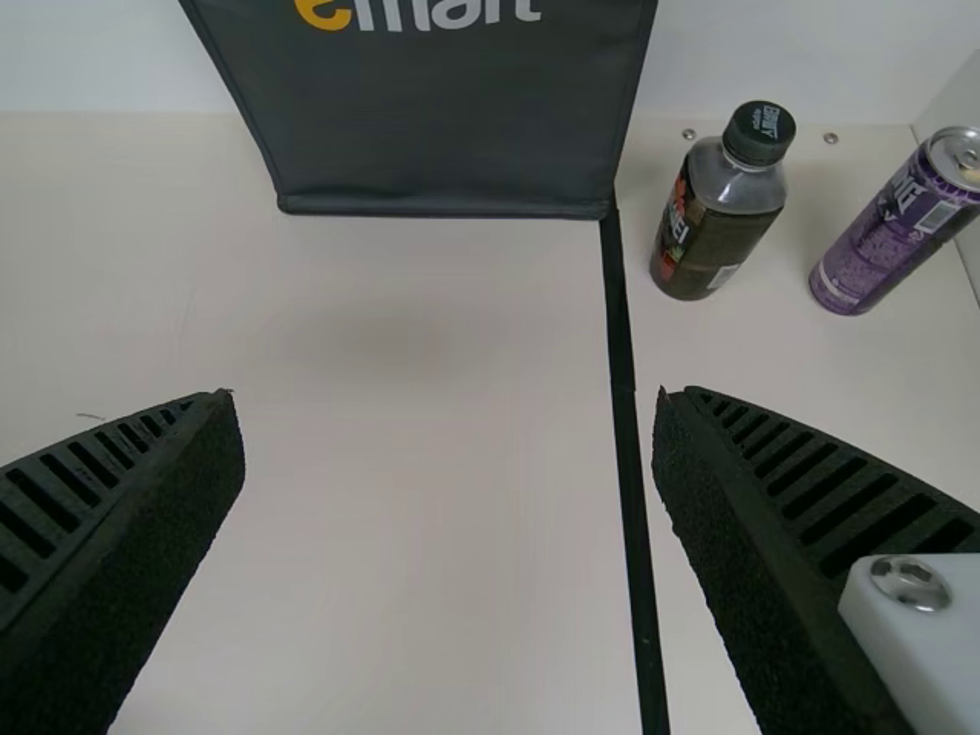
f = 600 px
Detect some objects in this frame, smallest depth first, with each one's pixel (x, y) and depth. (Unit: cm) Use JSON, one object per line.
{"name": "purple can", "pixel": [934, 195], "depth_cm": 38.3}
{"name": "plastic bottle", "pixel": [729, 189], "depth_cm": 39.8}
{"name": "black bag", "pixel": [397, 107], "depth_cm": 44.6}

